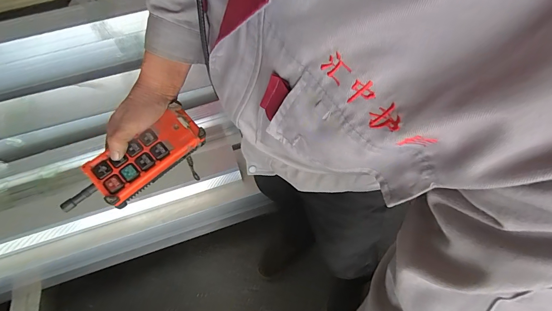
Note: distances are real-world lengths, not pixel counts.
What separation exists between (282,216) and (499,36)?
44.77 inches

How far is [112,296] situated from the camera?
46.05 inches

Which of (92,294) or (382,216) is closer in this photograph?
(382,216)

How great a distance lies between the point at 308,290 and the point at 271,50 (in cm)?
108.1

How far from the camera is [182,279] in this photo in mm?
1205

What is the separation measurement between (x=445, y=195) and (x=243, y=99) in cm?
18.3

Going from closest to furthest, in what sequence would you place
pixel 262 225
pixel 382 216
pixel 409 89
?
1. pixel 409 89
2. pixel 382 216
3. pixel 262 225

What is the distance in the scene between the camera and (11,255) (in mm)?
933

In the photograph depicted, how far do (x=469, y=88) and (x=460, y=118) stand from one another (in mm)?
15

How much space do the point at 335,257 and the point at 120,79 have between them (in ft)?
3.637

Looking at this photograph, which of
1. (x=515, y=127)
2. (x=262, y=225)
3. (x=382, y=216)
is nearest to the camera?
(x=515, y=127)

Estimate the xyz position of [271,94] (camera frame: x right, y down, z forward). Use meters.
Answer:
(-0.004, -0.047, 0.237)

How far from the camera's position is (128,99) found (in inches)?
16.58

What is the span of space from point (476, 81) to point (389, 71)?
40 mm

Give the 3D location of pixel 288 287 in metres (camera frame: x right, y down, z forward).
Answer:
(0.047, 0.480, 1.141)

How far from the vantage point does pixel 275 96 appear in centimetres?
23.2

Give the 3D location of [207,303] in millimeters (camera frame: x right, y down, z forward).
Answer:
(-253, 547, 1153)

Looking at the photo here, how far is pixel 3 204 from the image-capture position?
1.008 metres

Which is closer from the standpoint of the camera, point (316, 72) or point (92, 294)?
point (316, 72)

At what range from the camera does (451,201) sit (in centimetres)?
19.9

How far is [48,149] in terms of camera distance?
1128 mm

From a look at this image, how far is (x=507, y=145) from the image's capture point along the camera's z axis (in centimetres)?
14.2

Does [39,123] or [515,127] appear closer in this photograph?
[515,127]
